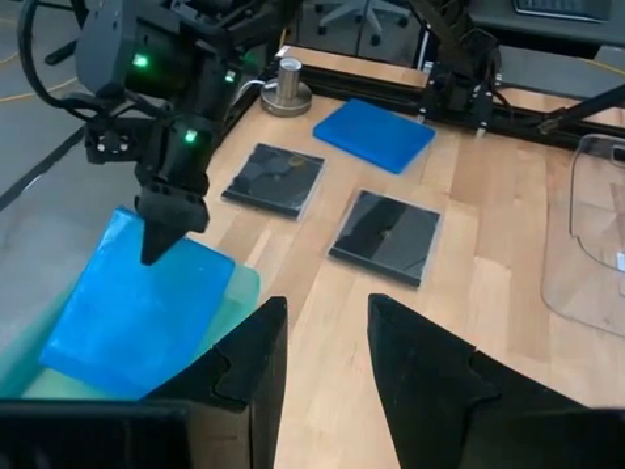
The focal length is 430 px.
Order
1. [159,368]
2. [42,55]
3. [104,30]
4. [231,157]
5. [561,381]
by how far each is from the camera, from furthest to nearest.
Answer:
[42,55] → [231,157] → [561,381] → [159,368] → [104,30]

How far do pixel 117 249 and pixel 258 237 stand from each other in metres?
0.216

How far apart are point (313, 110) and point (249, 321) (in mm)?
774

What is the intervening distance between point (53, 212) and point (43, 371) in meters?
1.610

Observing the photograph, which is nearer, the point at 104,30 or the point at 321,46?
the point at 104,30

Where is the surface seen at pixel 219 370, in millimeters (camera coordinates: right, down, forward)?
(-15, 21, 65)

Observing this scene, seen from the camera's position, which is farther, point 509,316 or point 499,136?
point 499,136

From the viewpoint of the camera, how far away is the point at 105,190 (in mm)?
1884

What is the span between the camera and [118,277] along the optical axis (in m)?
0.414

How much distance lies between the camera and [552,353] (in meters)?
0.511

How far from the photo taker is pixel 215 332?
480 mm

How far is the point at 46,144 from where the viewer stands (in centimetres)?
206.6

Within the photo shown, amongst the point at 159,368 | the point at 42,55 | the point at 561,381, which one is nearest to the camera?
the point at 159,368

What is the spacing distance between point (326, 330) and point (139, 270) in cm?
22.6

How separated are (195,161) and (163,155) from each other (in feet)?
0.092

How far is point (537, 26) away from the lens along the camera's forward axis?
3.079 ft

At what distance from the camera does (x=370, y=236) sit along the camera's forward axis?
0.603 metres

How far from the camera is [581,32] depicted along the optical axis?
936 mm

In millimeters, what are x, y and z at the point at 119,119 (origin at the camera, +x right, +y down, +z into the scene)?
(-161, -96, 342)

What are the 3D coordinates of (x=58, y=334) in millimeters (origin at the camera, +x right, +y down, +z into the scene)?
(-250, 99, 393)

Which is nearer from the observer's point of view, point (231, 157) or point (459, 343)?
point (459, 343)

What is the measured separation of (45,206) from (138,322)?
173.1 cm

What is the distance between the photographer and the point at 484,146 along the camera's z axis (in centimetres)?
77.2
